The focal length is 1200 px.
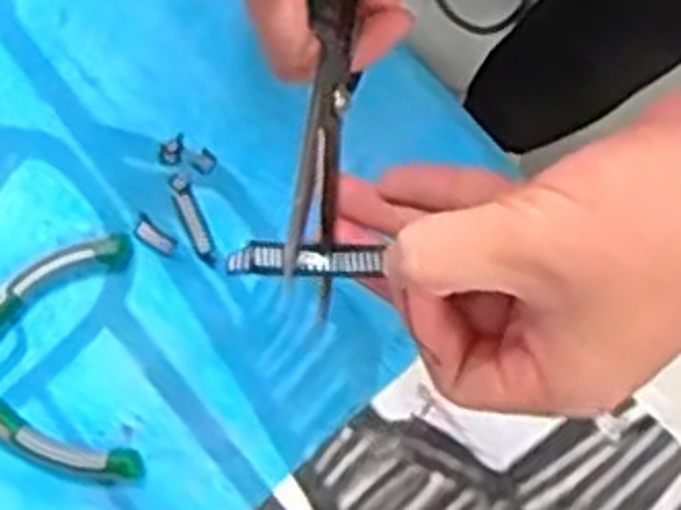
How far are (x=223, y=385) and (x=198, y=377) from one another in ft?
0.041

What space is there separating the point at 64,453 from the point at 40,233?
109 millimetres

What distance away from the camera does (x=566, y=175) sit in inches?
13.21

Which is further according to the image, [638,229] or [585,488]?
[585,488]

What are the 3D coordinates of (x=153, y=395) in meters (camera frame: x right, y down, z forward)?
(-0.088, 0.066, 0.563)

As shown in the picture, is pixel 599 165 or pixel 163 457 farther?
pixel 163 457

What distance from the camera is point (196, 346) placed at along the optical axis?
0.568m

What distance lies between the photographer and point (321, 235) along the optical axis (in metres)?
0.388

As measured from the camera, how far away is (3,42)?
0.595m

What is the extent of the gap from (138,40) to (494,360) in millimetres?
305

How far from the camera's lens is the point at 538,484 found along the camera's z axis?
55.0cm

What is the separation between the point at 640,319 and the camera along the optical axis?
1.100ft

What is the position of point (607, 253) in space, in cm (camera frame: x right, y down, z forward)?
(7.0, 0.0, 32.1)

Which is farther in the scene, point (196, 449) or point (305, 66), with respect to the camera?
point (196, 449)

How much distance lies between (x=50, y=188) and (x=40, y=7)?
9.5 cm

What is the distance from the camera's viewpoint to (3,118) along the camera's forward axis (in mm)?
589

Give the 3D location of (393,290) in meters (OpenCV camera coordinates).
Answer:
(0.017, 0.011, 0.379)

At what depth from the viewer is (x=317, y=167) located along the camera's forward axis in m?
0.385

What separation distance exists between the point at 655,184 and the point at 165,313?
0.302m

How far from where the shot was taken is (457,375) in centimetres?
38.2

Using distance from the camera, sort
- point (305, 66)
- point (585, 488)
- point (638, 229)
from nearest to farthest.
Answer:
point (638, 229) < point (305, 66) < point (585, 488)

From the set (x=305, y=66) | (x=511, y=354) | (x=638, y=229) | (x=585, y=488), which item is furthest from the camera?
(x=585, y=488)
